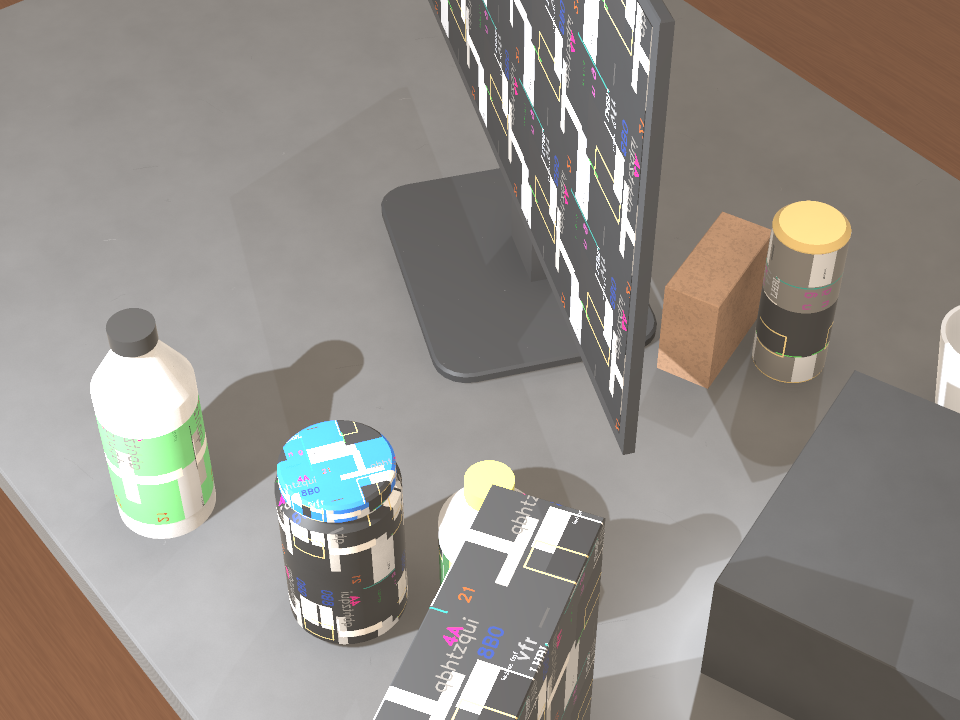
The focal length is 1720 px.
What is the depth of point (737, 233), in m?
1.231
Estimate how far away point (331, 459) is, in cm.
101.4
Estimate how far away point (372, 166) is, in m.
1.414
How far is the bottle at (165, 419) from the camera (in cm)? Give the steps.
Physical span ≈ 6.4 cm
Endpoints: (100, 433), (201, 412)
Span in the image = √((201 - 100)² + (433 - 412)²) = 103 px
Depth = focal length · physical span / span in the image = 1720 · 6.4 / 103 = 106.9 cm
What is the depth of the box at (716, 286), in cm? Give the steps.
Physical span ≈ 12.2 cm
Endpoints: (680, 377), (743, 220)
Span in the image = √((743 - 680)² + (377 - 220)²) = 169 px
Depth = focal length · physical span / span in the image = 1720 · 12.2 / 169 = 124.2 cm
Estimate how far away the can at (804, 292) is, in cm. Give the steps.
Physical span ≈ 5.2 cm
Endpoints: (762, 284), (837, 299)
Span in the image = √((837 - 762)² + (299 - 284)²) = 76 px
Depth = focal length · physical span / span in the image = 1720 · 5.2 / 76 = 117.7 cm
